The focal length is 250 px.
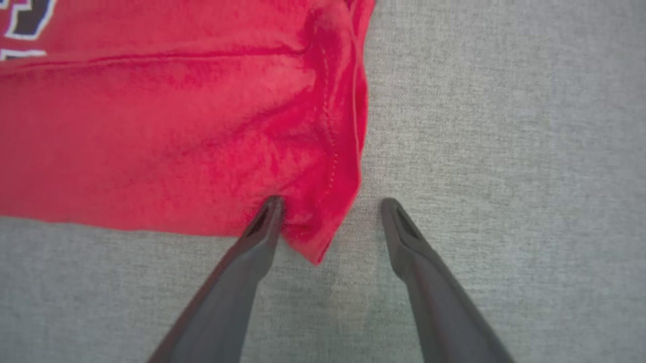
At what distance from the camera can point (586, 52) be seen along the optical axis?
0.109 m

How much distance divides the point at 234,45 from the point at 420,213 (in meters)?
0.102

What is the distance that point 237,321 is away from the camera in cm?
6.7

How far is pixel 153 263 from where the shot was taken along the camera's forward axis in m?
0.099

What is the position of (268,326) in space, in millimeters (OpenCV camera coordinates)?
(-22, 59, 99)

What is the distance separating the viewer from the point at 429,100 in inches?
4.09

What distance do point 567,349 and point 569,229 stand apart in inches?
2.08

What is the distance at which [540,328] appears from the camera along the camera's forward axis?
101mm

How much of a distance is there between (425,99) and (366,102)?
0.086ft

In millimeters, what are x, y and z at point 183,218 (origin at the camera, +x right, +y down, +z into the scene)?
(-56, 16, 100)

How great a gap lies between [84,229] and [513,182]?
17.9 centimetres

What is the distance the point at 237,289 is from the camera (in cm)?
6.7

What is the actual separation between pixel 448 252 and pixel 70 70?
17.4cm

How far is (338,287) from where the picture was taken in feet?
0.326

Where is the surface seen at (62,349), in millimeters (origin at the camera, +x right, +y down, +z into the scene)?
(-110, 72, 97)

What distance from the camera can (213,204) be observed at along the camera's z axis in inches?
3.92

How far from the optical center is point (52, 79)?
98 millimetres

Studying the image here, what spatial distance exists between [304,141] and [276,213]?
3.0cm
